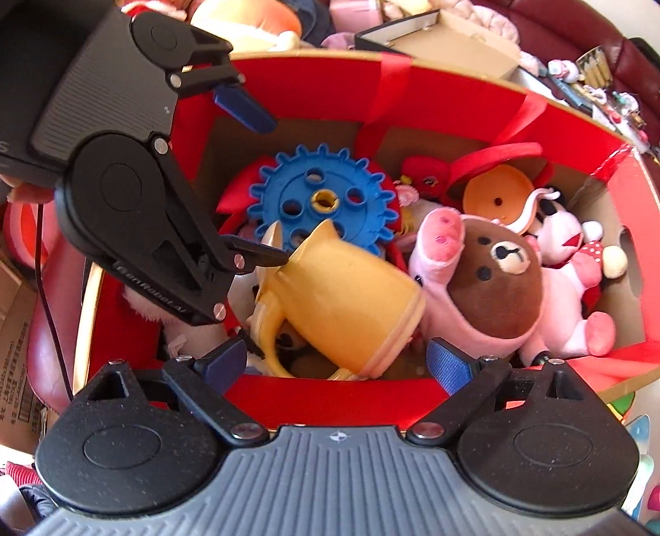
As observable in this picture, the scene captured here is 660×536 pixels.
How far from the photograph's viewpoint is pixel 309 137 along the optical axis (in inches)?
11.55

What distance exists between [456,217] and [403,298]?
0.265 ft

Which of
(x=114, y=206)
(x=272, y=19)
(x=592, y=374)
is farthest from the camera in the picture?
(x=272, y=19)

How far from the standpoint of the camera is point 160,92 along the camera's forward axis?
101mm

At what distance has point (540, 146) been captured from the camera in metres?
0.27

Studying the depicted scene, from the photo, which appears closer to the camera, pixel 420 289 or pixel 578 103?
pixel 420 289

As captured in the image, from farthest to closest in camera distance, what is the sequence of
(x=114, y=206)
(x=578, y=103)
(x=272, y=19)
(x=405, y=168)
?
(x=578, y=103) → (x=272, y=19) → (x=405, y=168) → (x=114, y=206)

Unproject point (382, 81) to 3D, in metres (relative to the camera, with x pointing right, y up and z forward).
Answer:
(0.036, 0.156, 0.226)

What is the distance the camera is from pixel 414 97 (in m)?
0.24

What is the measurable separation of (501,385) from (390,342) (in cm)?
9.8

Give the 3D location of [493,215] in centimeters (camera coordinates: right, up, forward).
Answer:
(18.9, 6.3, 34.2)

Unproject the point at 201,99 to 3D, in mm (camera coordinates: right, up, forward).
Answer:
(-124, 151, 229)

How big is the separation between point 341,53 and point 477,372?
0.25 meters

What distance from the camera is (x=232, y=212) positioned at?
0.25 meters

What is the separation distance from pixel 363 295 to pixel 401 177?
19.2 cm

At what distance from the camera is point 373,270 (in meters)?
0.19

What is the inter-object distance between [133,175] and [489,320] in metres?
0.23

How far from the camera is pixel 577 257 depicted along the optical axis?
25.0cm

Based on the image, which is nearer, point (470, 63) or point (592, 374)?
point (592, 374)

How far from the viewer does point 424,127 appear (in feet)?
0.90

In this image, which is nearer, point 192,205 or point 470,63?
point 192,205

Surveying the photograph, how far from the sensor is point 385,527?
3.3cm

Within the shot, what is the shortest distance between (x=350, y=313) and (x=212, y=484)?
14.1 cm
